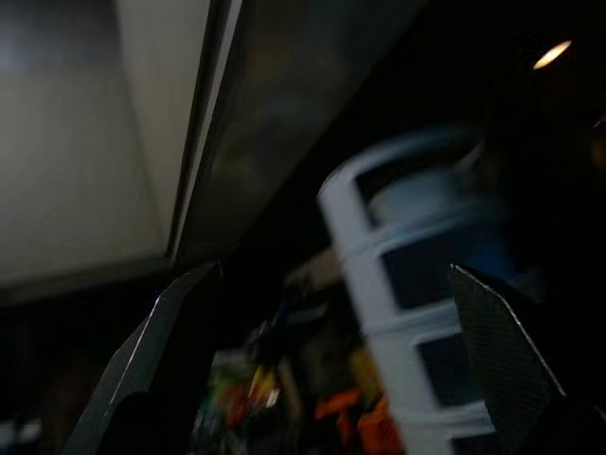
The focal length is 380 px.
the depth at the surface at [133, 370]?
I'd estimate 6.6 cm.
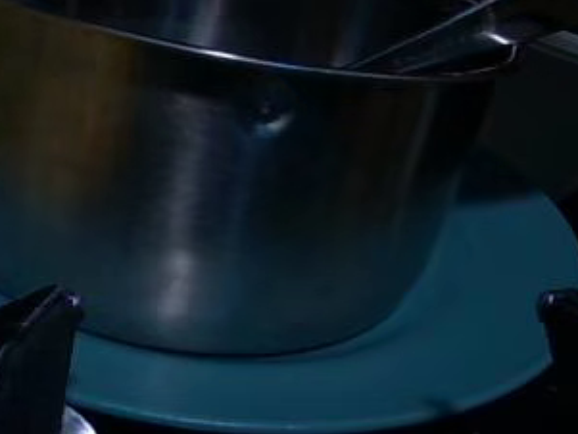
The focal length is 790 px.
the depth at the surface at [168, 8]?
I'd estimate 26.2 cm.
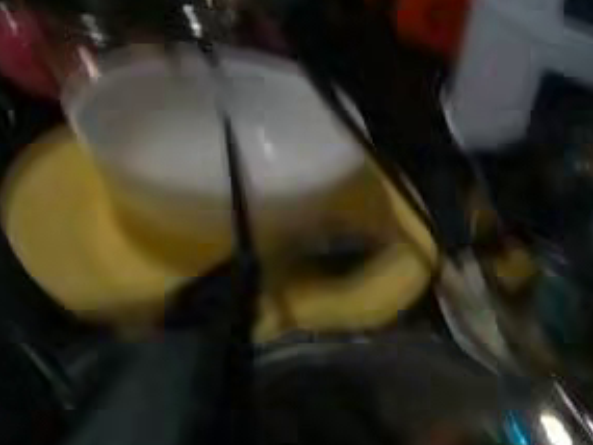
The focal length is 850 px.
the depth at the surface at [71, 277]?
I'd estimate 38.3 cm.
